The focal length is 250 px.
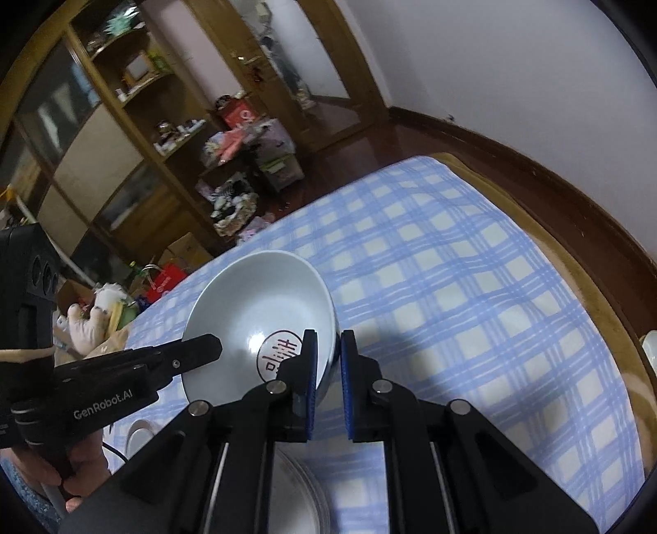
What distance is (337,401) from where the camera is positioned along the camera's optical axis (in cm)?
23.0

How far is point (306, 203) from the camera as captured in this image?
4.552ft

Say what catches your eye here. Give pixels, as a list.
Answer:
- white plate (304, 493)

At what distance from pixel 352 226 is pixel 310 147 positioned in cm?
171.3

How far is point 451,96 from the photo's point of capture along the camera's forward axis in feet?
3.313

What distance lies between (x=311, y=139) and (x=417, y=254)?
1.816m

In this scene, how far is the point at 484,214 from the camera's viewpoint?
0.291 meters

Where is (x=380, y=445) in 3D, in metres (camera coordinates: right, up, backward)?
(0.047, -0.154, -0.184)

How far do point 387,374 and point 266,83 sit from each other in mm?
1909

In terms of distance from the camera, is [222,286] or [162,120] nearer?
[222,286]

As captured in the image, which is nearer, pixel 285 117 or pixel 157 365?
pixel 157 365

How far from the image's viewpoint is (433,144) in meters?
1.301

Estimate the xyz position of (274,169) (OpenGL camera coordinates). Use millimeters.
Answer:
(-331, 646, -1469)

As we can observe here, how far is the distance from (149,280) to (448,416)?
1.364 metres

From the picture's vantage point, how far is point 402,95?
4.805 ft

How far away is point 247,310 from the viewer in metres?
0.180

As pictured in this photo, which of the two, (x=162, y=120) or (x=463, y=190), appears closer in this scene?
(x=463, y=190)

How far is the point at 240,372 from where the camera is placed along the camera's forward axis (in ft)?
0.547
